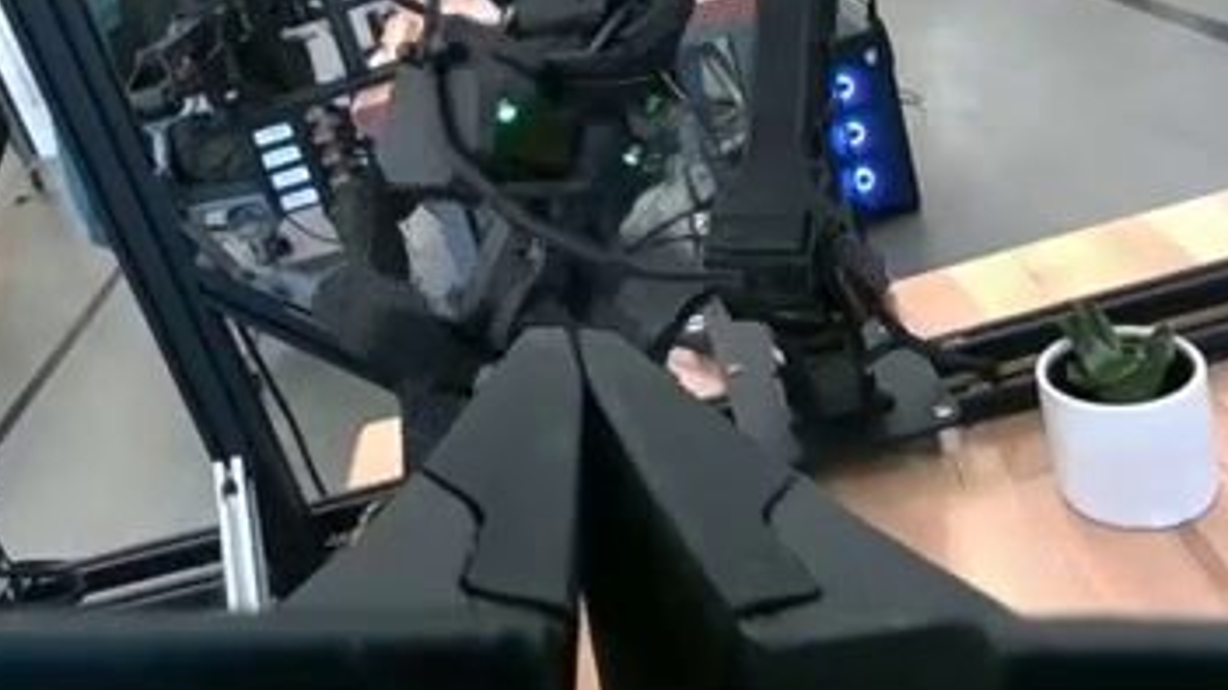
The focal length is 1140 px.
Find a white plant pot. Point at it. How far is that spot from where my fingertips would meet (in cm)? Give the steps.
Where the fingertips would meet: at (585, 382), depth ≈ 10.9 cm
White plant pot: at (1117, 418), depth ≈ 53.7 cm
Ahead = object depth - fingertip depth = 53.7 - 10.9 = 42.8 cm
Right of the fingertips ≈ 29.5 cm
Down from the fingertips ≈ 9.1 cm
Distance = √(ahead² + right² + down²) = √(42.8² + 29.5² + 9.1²) = 52.8 cm
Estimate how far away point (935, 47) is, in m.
3.645
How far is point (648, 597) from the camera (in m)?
0.077
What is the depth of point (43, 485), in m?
2.914
